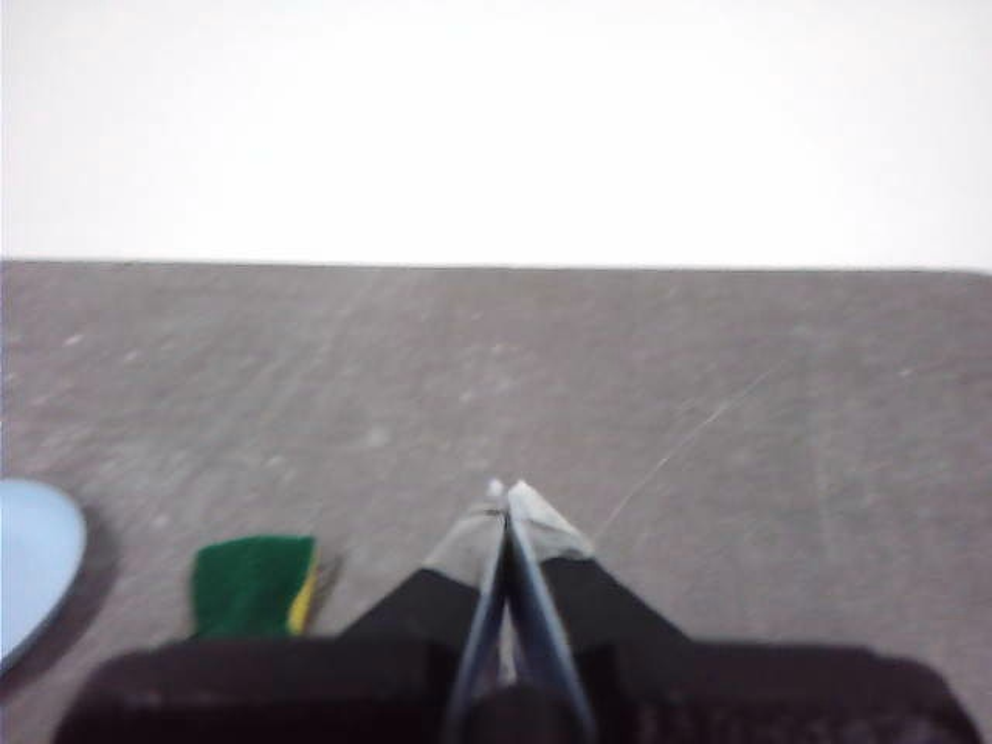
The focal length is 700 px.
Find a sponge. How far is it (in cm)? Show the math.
Position in the image: (253, 582)
Edges: (192, 585), (313, 585)
Span in pixels = 313 − 192 = 121 px
True span ≈ 6.5 cm
Depth = focal length × true span / span in pixels = 700 × 6.5 / 121 = 37.6 cm
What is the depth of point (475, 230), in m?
0.805
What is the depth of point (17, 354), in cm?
67.0
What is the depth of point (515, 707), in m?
0.082
